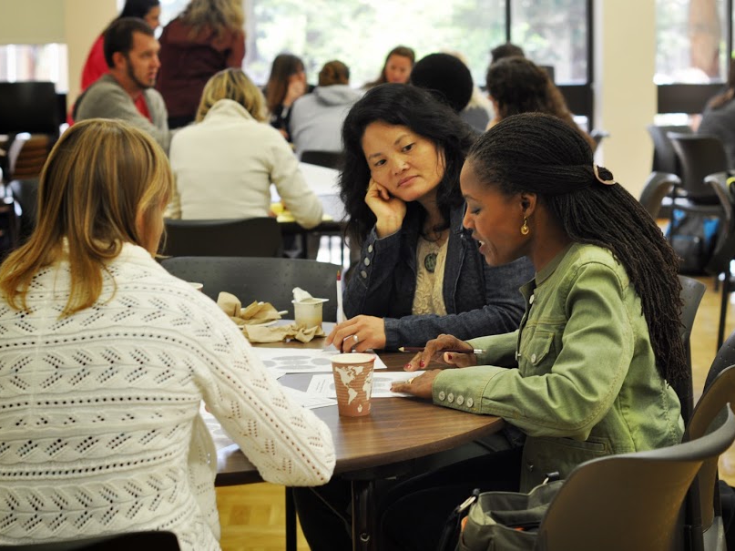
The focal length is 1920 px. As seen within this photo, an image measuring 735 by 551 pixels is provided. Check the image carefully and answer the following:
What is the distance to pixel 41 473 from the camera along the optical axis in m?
2.37

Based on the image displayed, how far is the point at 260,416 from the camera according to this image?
2.60m

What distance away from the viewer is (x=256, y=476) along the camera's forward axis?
2769 mm

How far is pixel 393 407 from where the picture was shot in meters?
3.33

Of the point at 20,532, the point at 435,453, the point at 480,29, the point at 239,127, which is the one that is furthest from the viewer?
the point at 480,29

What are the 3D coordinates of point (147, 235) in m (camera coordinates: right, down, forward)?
(-0.31, -0.06, 2.69)

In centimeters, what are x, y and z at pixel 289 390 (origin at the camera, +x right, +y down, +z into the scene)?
(-14, 21, 353)

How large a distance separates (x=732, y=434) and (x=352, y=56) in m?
16.7

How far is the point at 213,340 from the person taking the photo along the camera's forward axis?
8.19ft

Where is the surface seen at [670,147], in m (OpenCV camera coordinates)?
(2.29, -0.96, 14.50)

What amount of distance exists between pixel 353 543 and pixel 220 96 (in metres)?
4.87

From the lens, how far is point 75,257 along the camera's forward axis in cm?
250

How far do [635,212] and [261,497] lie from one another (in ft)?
10.4

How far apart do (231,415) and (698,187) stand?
1035 cm

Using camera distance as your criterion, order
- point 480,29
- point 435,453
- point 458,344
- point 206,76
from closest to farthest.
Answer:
1. point 435,453
2. point 458,344
3. point 206,76
4. point 480,29

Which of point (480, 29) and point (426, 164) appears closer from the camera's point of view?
point (426, 164)

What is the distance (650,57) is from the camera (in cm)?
1822

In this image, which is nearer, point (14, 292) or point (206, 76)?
point (14, 292)

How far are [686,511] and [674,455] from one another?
69cm

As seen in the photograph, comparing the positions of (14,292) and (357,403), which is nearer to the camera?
(14,292)

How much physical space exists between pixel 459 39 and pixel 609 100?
5.56 feet

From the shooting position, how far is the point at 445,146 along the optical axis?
468 cm

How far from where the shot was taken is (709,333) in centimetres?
1045
